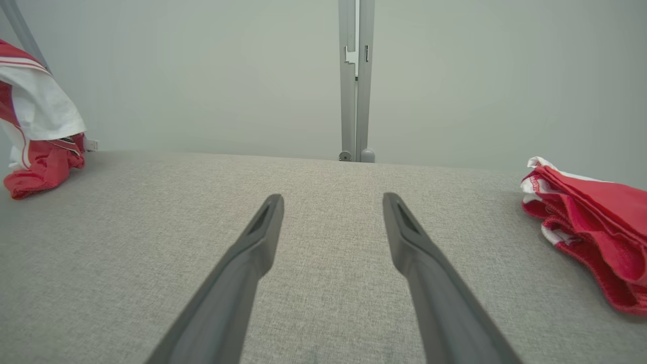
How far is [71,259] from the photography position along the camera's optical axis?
0.230 meters

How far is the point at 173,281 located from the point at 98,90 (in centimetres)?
81.9

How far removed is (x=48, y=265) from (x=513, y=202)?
0.486 meters

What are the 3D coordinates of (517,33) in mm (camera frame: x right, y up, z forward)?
(338, 255, 413)

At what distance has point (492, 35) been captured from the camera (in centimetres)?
42.6

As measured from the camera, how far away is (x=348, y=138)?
2.070 ft

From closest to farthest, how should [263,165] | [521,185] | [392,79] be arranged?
[521,185]
[263,165]
[392,79]

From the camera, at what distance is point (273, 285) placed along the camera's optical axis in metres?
0.197

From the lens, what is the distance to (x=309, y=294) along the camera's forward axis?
19.0 cm

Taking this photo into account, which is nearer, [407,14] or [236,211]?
[236,211]

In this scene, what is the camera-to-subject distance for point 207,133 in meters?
0.709

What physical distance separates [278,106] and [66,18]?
60.7 cm

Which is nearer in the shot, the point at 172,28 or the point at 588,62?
the point at 588,62

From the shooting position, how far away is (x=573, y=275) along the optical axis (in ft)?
0.633

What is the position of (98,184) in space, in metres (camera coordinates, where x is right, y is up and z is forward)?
(-0.323, -0.005, 0.350)

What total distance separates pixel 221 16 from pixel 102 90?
47.6 centimetres

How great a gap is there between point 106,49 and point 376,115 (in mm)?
725

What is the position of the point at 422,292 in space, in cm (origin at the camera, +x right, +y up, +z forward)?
(2.8, -3.1, 6.9)

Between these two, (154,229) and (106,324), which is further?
(154,229)

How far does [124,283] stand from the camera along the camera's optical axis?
20.5 cm

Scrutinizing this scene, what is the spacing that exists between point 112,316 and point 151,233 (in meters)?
0.089

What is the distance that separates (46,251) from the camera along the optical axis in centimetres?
24.2

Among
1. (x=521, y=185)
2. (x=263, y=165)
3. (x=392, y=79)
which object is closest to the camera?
(x=521, y=185)
